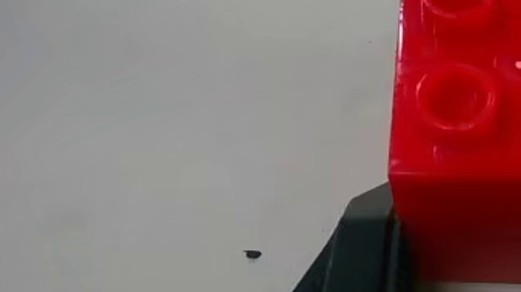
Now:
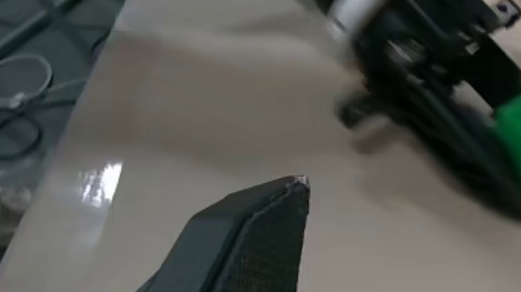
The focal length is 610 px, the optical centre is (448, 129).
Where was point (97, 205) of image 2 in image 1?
out of view
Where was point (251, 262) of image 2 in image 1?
on the gripper
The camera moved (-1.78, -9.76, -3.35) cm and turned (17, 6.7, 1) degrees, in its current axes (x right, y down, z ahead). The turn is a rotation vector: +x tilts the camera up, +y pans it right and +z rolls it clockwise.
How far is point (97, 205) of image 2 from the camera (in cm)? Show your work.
Same point in image 1: out of view, so can't triangulate
Depth ~ 23.0 cm
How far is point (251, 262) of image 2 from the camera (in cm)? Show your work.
Same point in image 1: it moves with the camera, so can't triangulate
Depth ~ 7.6 cm
